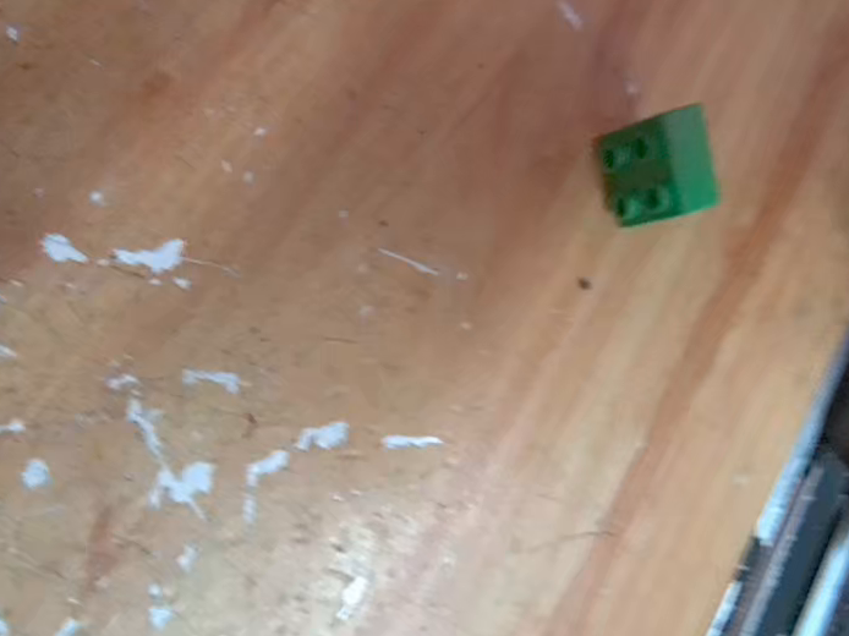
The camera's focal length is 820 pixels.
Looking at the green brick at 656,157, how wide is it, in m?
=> Around 0.036 meters
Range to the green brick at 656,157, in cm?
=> Around 27.3 centimeters
